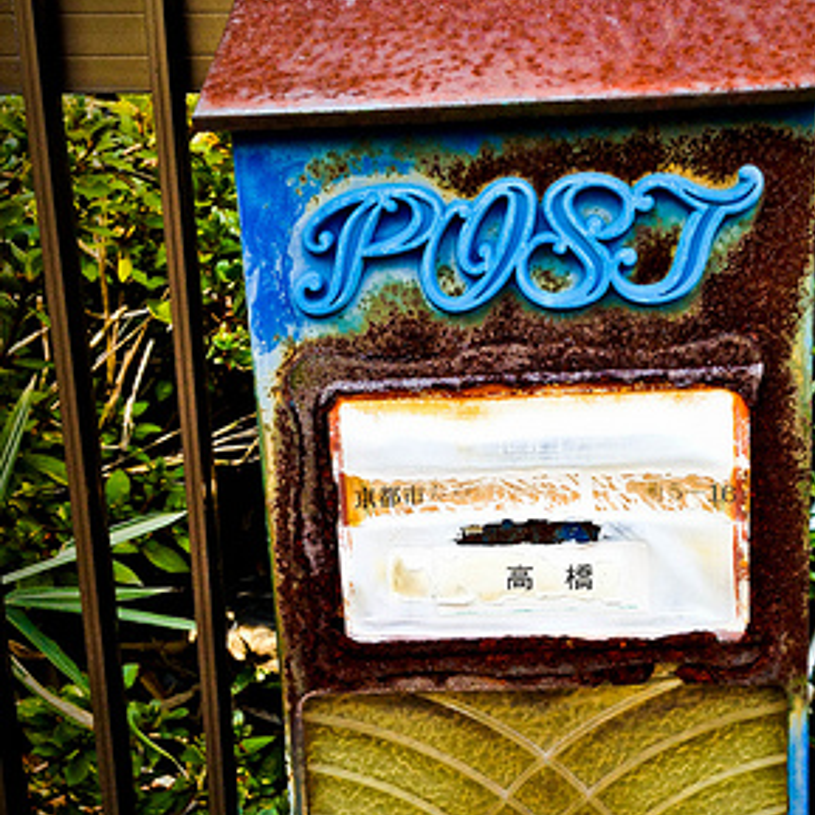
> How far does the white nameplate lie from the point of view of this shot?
49.1 cm
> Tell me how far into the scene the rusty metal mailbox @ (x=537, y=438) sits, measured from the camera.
48.6 cm
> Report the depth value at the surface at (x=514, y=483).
48.9 cm
